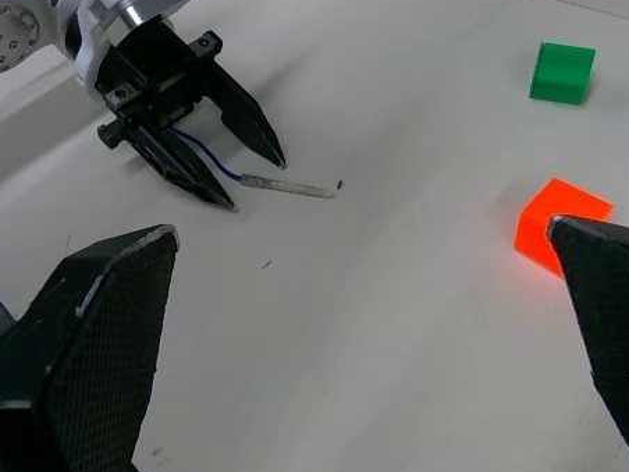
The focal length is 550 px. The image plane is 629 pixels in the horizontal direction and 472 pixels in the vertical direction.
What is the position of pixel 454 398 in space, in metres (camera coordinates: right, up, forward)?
(0.056, -0.065, 0.222)

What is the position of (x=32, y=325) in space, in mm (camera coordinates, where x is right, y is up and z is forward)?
(-33, -10, 64)

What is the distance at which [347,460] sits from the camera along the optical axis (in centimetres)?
21.3

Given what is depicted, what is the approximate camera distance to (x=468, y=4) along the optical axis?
0.398 metres

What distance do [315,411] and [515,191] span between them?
0.151m

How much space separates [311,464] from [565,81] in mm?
246

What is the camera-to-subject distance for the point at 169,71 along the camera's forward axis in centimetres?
29.1

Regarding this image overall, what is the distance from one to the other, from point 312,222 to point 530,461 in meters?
0.146

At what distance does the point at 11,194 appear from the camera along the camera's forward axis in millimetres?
337

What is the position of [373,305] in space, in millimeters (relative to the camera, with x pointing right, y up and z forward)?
(27, -31, 251)

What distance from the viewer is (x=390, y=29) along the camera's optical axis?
15.30 inches

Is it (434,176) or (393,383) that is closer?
(393,383)

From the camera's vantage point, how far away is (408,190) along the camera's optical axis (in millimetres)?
292

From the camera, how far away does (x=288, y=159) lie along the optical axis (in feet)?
1.043

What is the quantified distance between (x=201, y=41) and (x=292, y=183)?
0.326 ft

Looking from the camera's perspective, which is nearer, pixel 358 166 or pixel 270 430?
pixel 270 430

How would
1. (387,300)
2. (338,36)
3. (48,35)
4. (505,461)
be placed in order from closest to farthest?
(505,461) → (387,300) → (48,35) → (338,36)

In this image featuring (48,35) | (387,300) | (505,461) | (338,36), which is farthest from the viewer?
(338,36)

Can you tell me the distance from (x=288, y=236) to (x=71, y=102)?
0.217m

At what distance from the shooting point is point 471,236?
0.269 m

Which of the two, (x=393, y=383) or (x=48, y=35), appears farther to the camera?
(x=48, y=35)

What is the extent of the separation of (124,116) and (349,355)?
173 mm

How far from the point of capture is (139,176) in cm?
32.8
